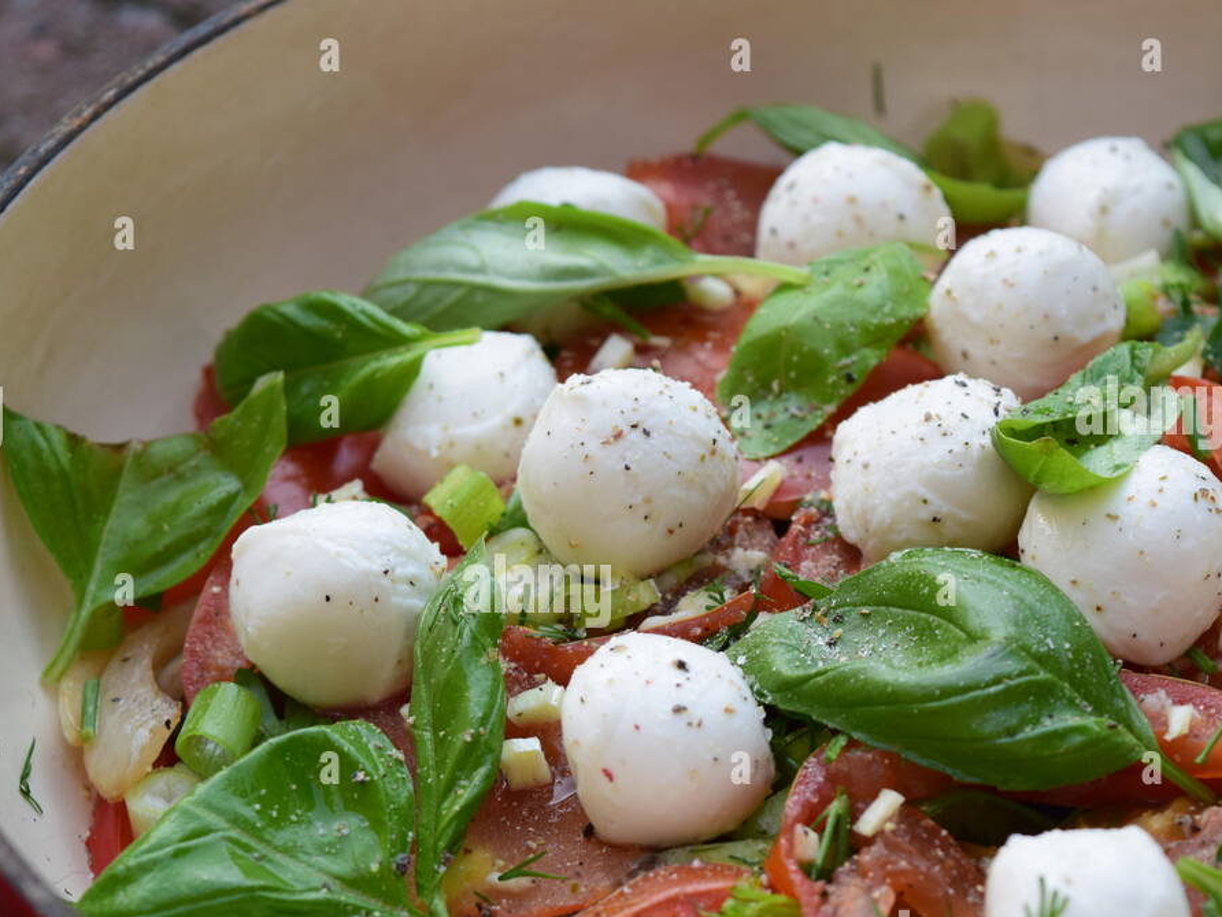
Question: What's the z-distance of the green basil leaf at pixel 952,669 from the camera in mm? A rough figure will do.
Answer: That's 337 mm.

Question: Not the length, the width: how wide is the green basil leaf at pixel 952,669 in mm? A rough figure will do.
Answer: It measures about 27 mm.

